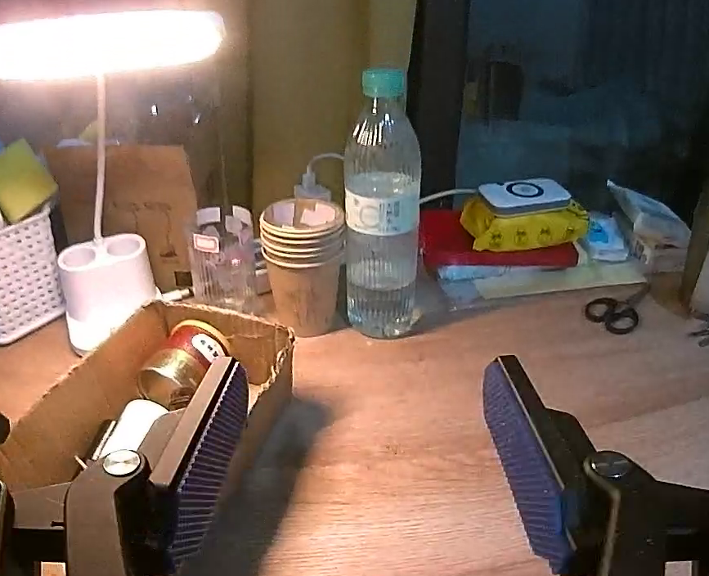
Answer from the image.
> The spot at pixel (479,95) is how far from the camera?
65 cm.
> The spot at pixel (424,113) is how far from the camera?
63 cm.
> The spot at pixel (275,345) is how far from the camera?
37 cm.
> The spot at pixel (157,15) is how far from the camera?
25 cm.
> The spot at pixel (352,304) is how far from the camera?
46 cm.
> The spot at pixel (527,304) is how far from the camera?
50 cm.
